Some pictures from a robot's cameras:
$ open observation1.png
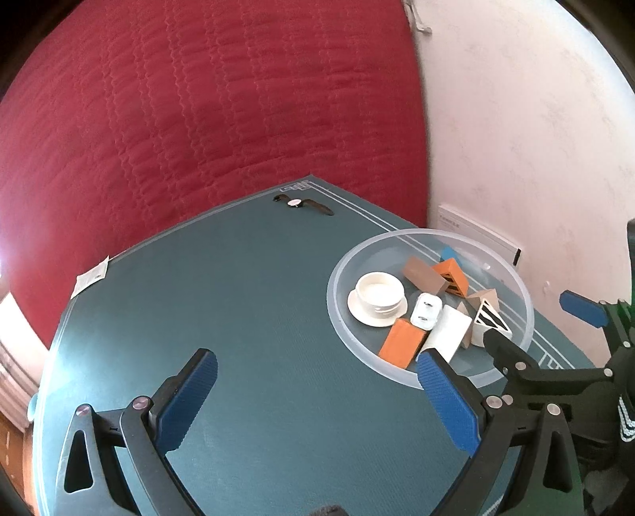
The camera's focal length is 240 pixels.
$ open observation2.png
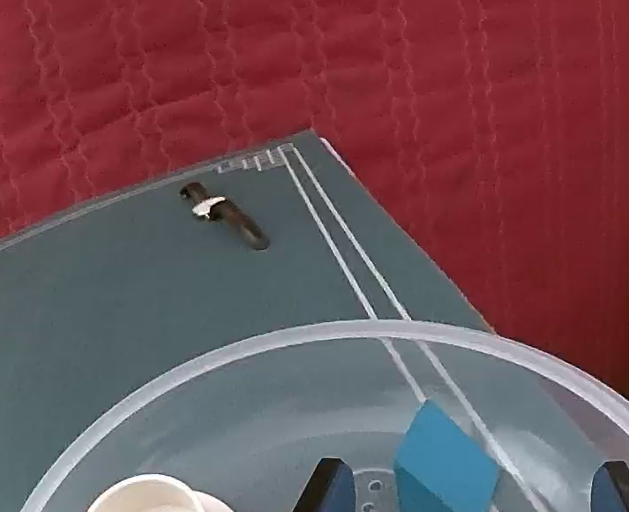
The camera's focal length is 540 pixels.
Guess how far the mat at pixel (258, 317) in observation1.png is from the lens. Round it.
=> Approximately 27 centimetres.
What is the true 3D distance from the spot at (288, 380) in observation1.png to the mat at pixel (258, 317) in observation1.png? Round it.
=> Approximately 9 centimetres.
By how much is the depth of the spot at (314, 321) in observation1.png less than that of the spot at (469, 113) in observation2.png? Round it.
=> 39 centimetres.
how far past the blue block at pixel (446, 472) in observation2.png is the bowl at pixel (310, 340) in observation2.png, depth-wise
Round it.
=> Approximately 5 centimetres.
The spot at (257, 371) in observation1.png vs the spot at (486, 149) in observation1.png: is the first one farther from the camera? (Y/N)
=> N.
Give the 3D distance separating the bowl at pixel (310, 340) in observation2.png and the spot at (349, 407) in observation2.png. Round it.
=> Approximately 3 centimetres.
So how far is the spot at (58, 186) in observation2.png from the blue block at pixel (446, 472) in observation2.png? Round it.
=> Approximately 59 centimetres.
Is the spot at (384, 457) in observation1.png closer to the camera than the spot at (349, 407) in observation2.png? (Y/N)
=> Y.
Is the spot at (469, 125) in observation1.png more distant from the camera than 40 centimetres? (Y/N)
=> Y.
